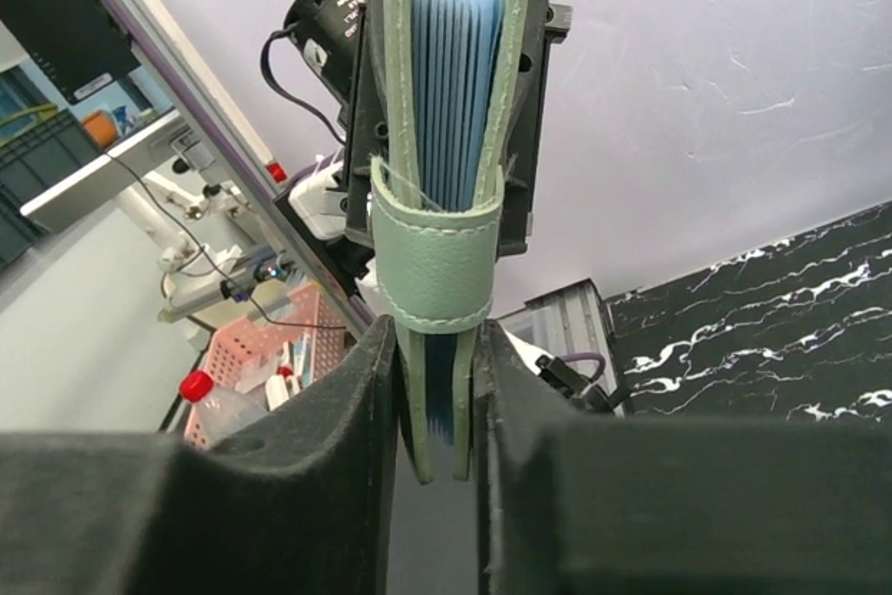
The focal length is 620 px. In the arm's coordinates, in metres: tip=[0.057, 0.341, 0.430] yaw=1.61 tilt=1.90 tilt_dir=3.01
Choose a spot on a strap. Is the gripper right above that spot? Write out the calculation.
Strap: at (432, 274)
Spot straight below the gripper: below the picture
Offset right in the picture ~ 0.013 m
Offset up in the picture ~ -0.025 m, ignoring height (the point only appears above the landing spot because of the viewpoint)
Picture right, in the arm's axes = (cos(yaw), sin(yaw)) = (cos(1.61), sin(1.61)) = (-0.039, 0.999)
Picture up, in the arm's axes = (-sin(yaw), cos(yaw)) = (-0.999, -0.039)
Move = offset right * picture right + offset up * picture up = 0.013 * (-0.039, 0.999) + (-0.025) * (-0.999, -0.039) = (0.024, 0.014) m
New position = tip + move = (0.057, 0.341) + (0.024, 0.014) = (0.081, 0.355) m
Distance to move = sqrt(0.024**2 + 0.014**2) = 0.028 m
Lined up (within 0.02 m)? 0.028 >= 0.02, so no
